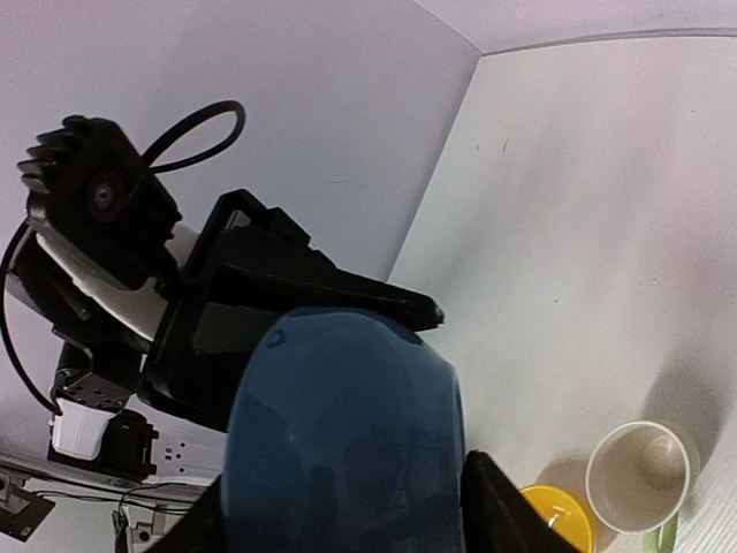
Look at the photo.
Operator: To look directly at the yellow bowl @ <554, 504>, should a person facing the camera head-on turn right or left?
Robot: left
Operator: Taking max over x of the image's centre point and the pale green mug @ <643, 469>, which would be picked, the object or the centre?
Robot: the object
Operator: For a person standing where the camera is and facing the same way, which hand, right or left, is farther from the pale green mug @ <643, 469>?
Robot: left
